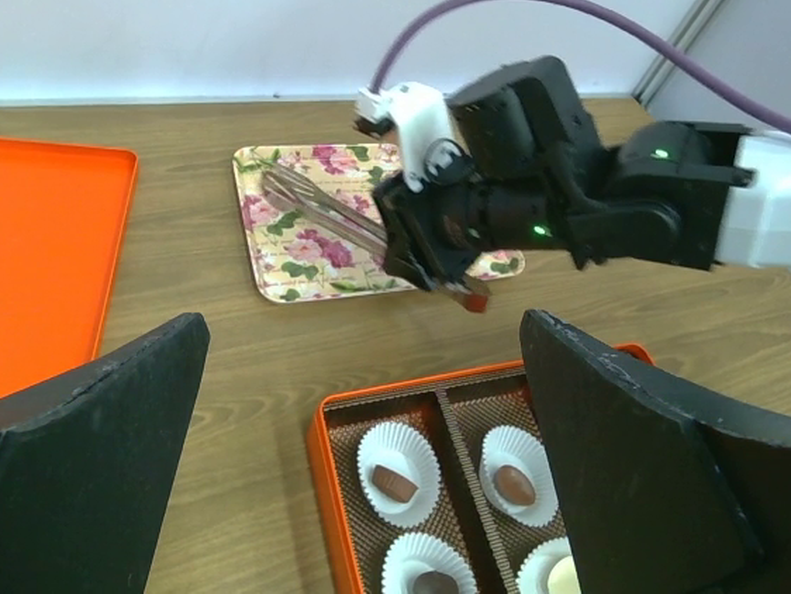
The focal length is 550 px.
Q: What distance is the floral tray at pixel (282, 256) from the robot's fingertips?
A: approx 41.4 centimeters
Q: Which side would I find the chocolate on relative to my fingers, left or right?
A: right
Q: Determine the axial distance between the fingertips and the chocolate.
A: It's 5.4 centimeters.
